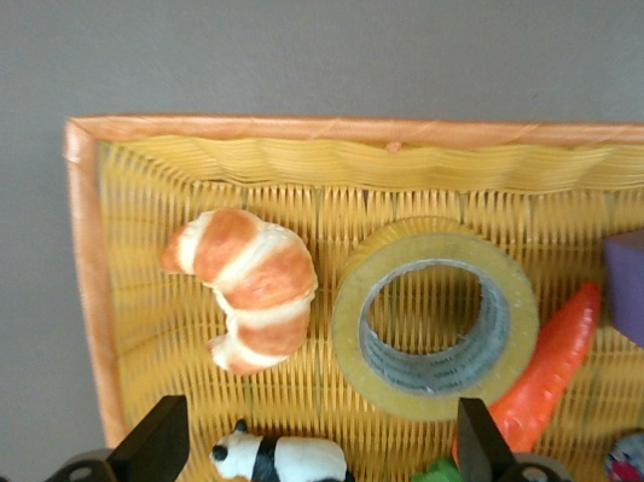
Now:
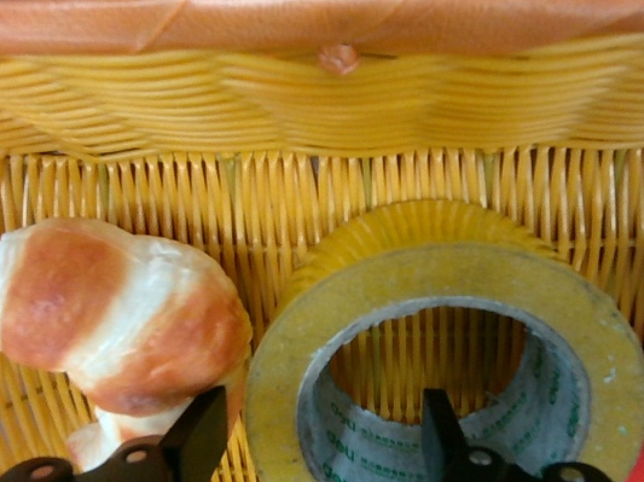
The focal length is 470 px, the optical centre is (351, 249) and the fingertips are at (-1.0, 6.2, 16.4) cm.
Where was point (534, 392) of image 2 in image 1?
[484, 327]
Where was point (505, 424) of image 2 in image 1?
[468, 348]
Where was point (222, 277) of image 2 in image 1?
[304, 247]
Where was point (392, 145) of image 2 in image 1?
[409, 186]
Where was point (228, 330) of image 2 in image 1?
[303, 271]
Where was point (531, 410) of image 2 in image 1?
[482, 337]
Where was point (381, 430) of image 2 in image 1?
[395, 354]
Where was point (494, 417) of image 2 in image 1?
[462, 347]
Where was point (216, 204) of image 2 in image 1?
[308, 214]
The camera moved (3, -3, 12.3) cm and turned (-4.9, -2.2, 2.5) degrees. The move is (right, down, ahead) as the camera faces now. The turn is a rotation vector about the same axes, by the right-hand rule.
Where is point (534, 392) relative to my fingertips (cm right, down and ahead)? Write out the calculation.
In image 1: (484, 327)
Lens distortion: small
With the camera's turn undone = (484, 327) rotated by (4.9, 2.2, -2.5) degrees = (505, 281)
Disparity in y = 281 - 392 = -111 px
Pixels from centre = 281 - 249 = 32 px
Depth = (focal length * move down - pixels from centre * move ahead) / disparity = (470 * (-3) - 32 * 12.3) / (-111) = (-1410 - 393.6) / (-111) = -1803.6 / (-111) = 16.2 cm
Right of the camera = (x - centre x) * depth / focal length = (534 - 351) * 16.2 / 470 = 6.3 cm
Down from the camera = (y - centre y) * depth / focal length = (392 - 249) * 16.2 / 470 = 4.9 cm
Offset = (right, down, depth) - fingertips = (6.3, 4.9, 16.2) - (-1.0, 6.2, 16.4) = (7.3, -1.3, -0.2) cm
Would the fingertips close on that exact spot? no
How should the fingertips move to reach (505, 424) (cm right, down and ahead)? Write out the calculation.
In image 1: (468, 348)
Lens distortion: small
With the camera's turn undone = (468, 348) rotated by (4.9, 2.2, -2.5) degrees = (489, 302)
Disparity in y = 302 - 424 = -122 px
Pixels from centre = 302 - 249 = 53 px
Depth = (focal length * move down - pixels from centre * move ahead) / disparity = (470 * (-3) - 53 * 12.3) / (-122) = (-1410 - 651.9) / (-122) = -2061.9 / (-122) = 16.9 cm
Right of the camera = (x - centre x) * depth / focal length = (505 - 351) * 16.9 / 470 = 5.5 cm
Down from the camera = (y - centre y) * depth / focal length = (424 - 249) * 16.9 / 470 = 6.3 cm
Offset = (right, down, depth) - fingertips = (5.5, 6.3, 16.9) - (-1.0, 6.2, 16.4) = (6.5, 0.1, 0.5) cm
Would the fingertips close on that exact spot? no
